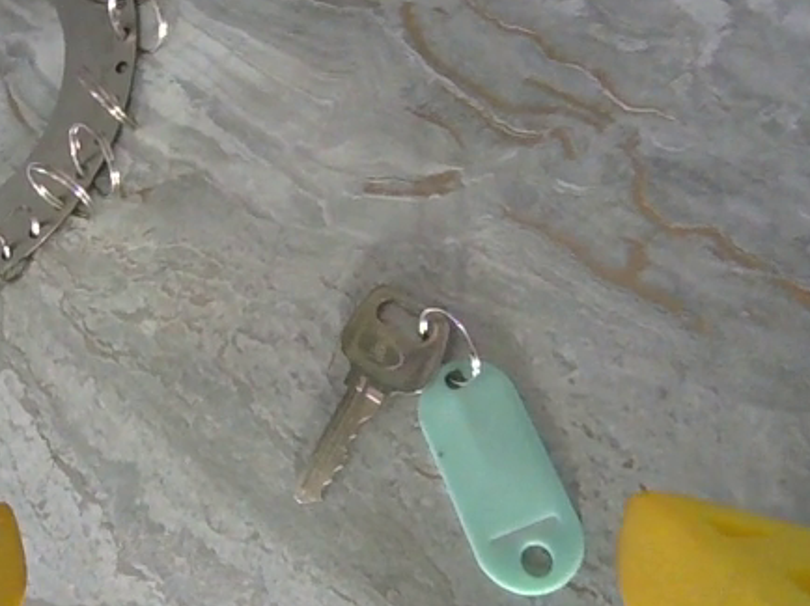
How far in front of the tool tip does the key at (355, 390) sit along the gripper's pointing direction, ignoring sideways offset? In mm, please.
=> 69 millimeters.
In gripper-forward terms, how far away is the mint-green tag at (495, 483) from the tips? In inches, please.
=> 1.8 inches.
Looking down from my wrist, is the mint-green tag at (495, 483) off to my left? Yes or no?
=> No.
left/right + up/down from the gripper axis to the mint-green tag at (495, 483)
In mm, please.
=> Right 37 millimeters and down 34 millimeters.
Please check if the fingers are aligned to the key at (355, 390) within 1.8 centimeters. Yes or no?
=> No.
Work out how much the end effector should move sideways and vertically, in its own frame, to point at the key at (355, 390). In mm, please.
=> Right 9 millimeters and down 27 millimeters.
